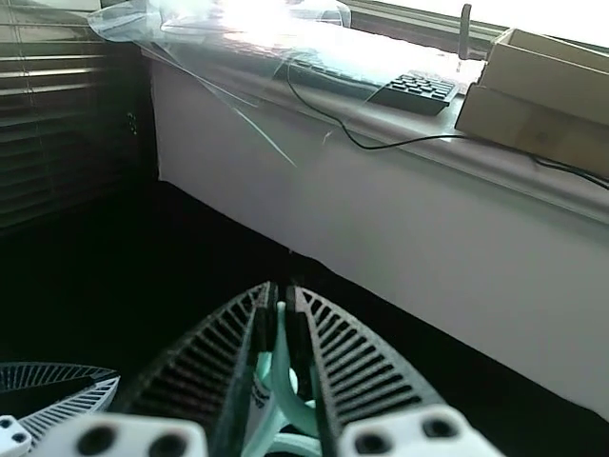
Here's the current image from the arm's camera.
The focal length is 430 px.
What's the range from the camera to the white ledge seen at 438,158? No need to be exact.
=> ~484 millimetres
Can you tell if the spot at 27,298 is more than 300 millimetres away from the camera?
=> yes
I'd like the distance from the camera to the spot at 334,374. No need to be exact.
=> ~96 millimetres
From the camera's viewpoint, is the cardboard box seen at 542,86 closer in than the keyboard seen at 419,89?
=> yes
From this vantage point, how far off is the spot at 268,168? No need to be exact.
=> ~680 millimetres
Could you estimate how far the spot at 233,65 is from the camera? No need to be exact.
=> ~589 millimetres
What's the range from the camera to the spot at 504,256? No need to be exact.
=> ~497 millimetres
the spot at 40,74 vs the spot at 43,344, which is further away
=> the spot at 40,74
